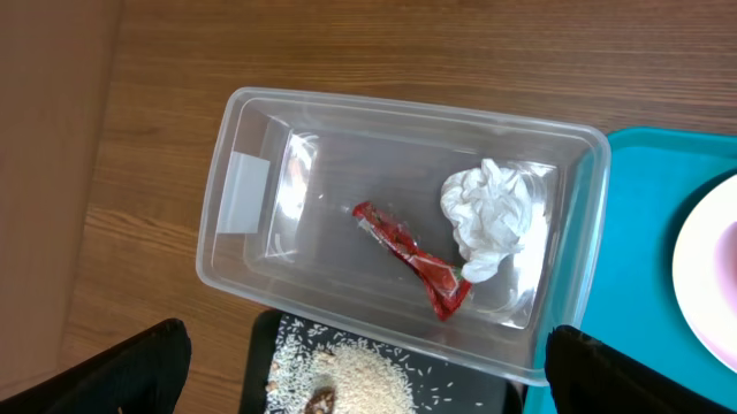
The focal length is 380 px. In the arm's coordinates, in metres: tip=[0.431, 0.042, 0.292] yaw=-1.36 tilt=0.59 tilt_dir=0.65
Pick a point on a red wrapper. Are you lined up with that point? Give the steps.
Red wrapper: at (446, 286)
Going straight down, the gripper lands at: (446, 264)
Offset right in the image ≈ 0.000 m
Offset up in the image ≈ -0.021 m
Image right, in the arm's axes = (cos(yaw), sin(yaw)) = (cos(-1.36), sin(-1.36)) = (0.209, -0.978)
Image up, in the arm's axes = (-sin(yaw), cos(yaw)) = (0.978, 0.209)
Move = offset right × image right + offset up × image up = 0.000 × (0.209, -0.978) + (-0.021) × (0.978, 0.209) = (-0.021, -0.004) m
Target = tip + move = (0.431, 0.042) + (-0.021, -0.004) = (0.410, 0.038) m
Length of the move = √((-0.021)² + (-0.004)²) = 0.021 m
Lined up (within 0.02 m)? 0.021 ≥ 0.02, so no
